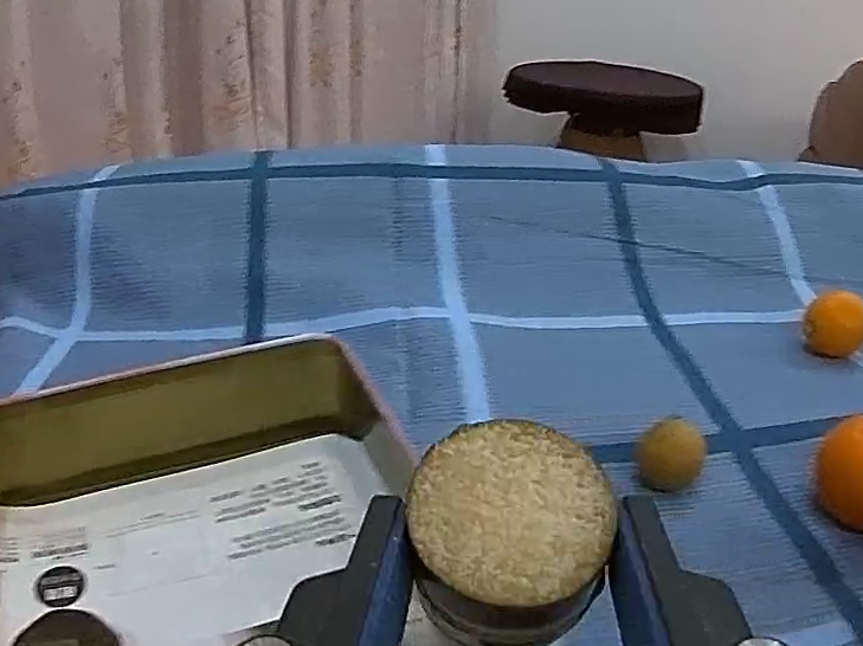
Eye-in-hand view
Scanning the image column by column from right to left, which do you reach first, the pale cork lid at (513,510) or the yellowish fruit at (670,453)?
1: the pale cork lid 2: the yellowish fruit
2
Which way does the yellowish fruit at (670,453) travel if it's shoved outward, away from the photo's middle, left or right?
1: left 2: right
2
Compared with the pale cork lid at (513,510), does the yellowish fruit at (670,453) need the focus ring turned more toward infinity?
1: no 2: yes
2
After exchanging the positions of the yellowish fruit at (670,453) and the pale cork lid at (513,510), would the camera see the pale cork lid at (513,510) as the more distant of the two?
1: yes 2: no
1
